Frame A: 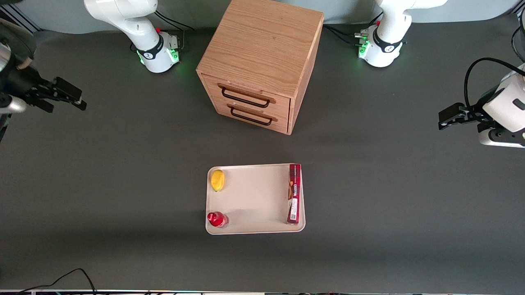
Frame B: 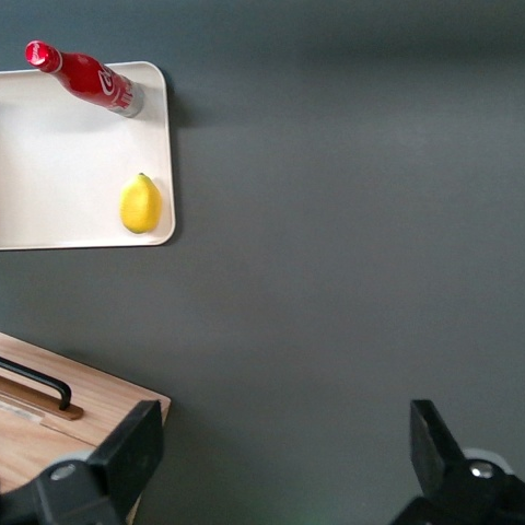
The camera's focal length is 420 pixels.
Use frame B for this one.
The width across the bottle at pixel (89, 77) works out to 0.051m.
